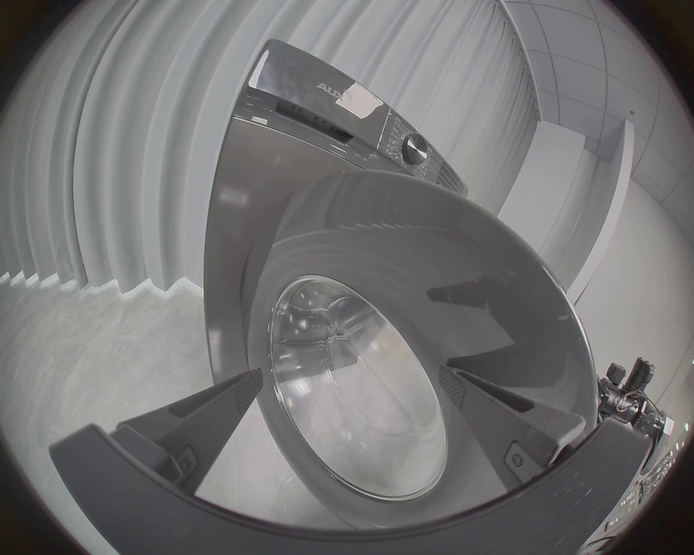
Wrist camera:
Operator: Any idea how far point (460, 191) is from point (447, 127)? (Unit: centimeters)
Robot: 87.3
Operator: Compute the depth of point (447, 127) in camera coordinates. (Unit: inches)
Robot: 34.9
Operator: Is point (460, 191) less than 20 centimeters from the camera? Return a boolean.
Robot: False
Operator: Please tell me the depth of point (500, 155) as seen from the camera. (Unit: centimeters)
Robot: 129.0
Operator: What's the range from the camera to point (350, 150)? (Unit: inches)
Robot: 10.3
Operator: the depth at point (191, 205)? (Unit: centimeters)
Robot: 57.5
